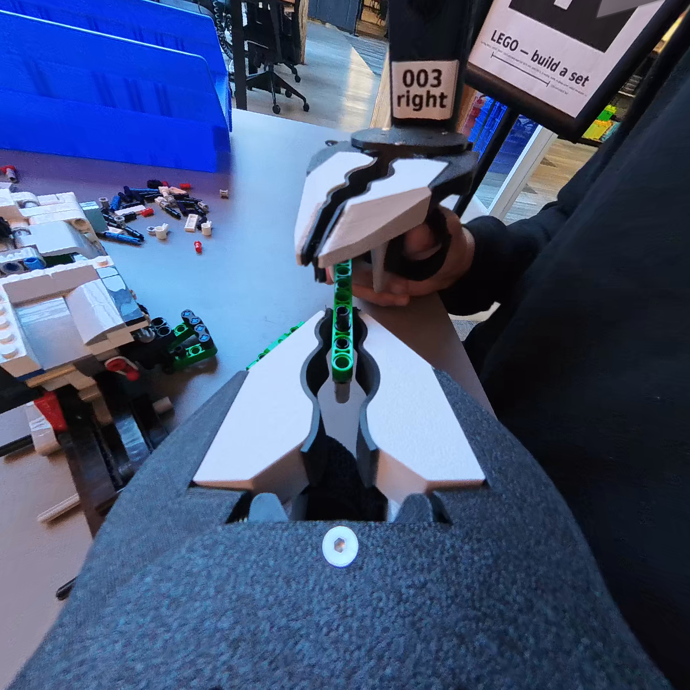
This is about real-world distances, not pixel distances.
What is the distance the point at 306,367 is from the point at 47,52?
0.360m

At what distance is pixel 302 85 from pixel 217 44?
4.009 m

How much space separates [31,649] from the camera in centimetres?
10.6

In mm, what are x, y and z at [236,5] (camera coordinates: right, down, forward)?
(-725, -2266, 1930)

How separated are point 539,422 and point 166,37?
1.981ft

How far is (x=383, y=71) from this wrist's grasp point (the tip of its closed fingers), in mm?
819

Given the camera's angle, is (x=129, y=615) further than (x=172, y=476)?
No

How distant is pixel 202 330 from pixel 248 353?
0.034 meters

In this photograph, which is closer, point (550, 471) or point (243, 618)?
point (243, 618)

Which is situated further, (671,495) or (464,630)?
(671,495)

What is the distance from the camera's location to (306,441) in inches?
2.83

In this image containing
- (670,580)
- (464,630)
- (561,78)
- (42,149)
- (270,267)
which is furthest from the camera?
(561,78)

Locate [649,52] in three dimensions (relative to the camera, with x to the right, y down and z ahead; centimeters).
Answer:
(39.1, -37.6, 37.2)

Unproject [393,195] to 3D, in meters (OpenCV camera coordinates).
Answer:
(0.020, -0.062, 0.120)

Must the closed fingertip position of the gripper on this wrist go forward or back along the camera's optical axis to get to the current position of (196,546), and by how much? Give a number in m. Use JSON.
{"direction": "back", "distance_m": 0.103}

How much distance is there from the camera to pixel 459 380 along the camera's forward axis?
22.7cm

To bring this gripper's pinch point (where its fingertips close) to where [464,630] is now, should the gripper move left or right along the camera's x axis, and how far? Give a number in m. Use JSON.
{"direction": "right", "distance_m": 0.017}

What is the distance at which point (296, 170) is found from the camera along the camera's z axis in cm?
38.9

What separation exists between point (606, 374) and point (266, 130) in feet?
1.722

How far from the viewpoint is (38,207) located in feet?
0.502

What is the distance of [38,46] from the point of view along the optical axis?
23.0cm

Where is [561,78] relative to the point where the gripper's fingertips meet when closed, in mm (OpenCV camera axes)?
(318, -378, 273)

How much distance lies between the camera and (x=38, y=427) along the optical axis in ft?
0.466

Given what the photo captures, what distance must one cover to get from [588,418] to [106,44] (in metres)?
0.454

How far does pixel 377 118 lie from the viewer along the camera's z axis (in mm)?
720

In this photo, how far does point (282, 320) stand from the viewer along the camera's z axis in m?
0.227

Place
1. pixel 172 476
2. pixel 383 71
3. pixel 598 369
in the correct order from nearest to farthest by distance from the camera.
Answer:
pixel 172 476 → pixel 598 369 → pixel 383 71
